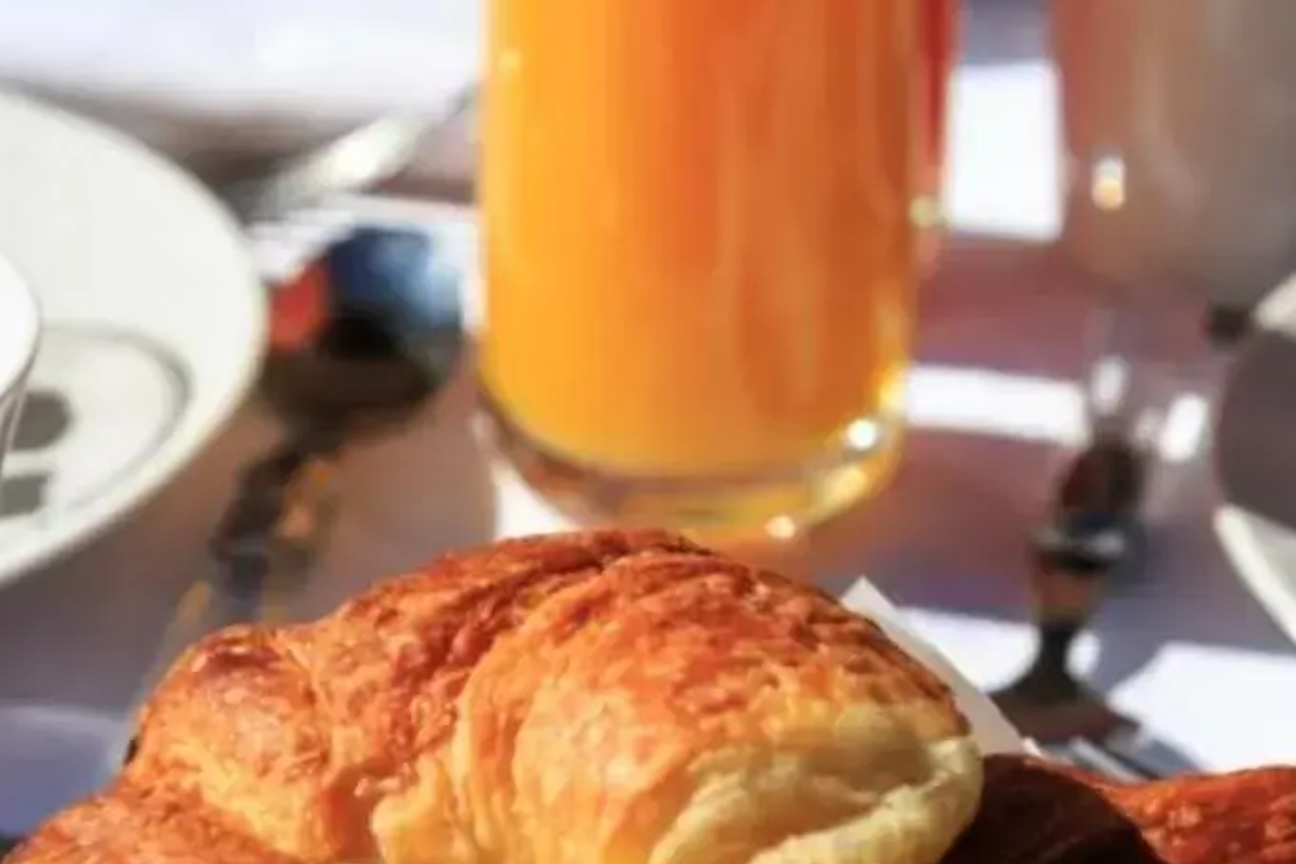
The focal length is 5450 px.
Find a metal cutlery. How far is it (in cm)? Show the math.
Pixel: (324, 404)
Opposite edges: (132, 724), (423, 233)
Size in pixels = √((423 − 132)² + (724 − 233)²) = 571 px
True size ≈ 7.4 cm
Depth = focal length × true size / size in pixels = 5450 × 7.4 / 571 = 70.6 cm
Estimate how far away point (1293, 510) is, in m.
0.669
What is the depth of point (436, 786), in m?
0.501
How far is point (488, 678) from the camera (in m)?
0.503
